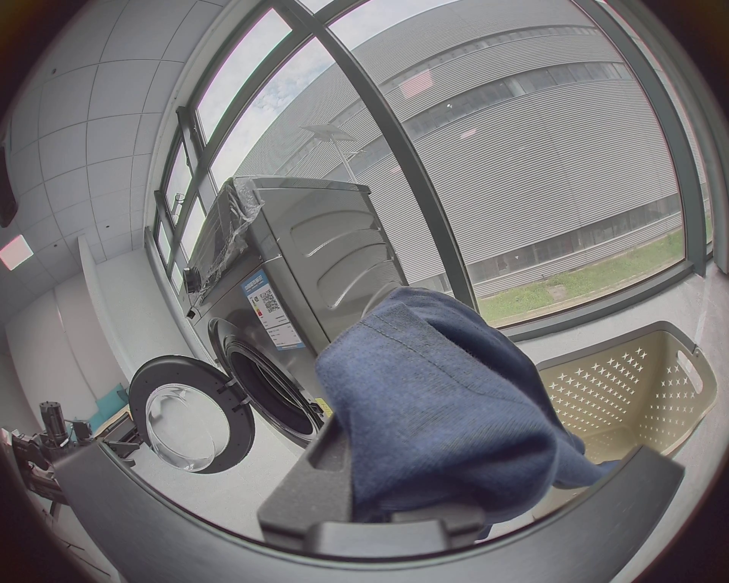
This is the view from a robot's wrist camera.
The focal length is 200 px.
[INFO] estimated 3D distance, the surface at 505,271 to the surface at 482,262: 0.11 m.
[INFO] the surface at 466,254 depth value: 0.82 m.
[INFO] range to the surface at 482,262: 0.81 m.
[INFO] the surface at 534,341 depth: 0.71 m.
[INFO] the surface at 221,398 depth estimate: 0.48 m.
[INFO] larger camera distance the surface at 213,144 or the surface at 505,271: The surface at 213,144.
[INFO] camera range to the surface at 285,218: 0.25 m.
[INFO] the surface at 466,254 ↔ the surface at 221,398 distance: 1.09 m.
